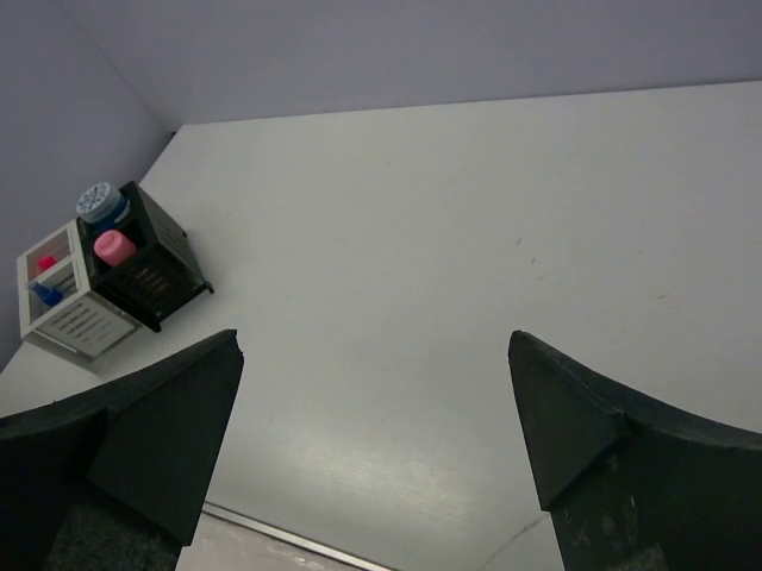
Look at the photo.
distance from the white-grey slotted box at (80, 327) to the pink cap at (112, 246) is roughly 0.131m
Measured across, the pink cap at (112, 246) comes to 0.043m.
